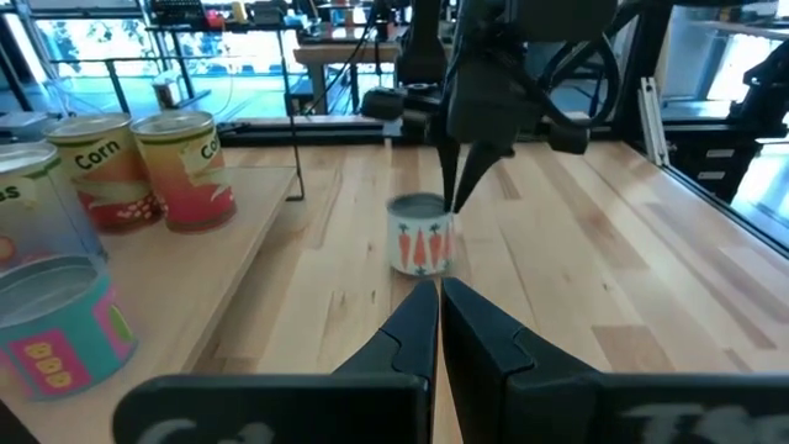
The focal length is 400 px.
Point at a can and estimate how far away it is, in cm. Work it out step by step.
Pixel: (176, 133)
Endpoints: (168, 113), (207, 229)
Apparent size = sqrt((207 - 168)^2 + (229 - 113)^2) = 122 px
Actual size ≈ 10.7 cm
Distance = focal length * actual size / apparent size = 400 * 10.7 / 122 = 35.1 cm
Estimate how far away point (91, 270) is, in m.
0.231
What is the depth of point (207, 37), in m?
3.293
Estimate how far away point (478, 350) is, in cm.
6.9
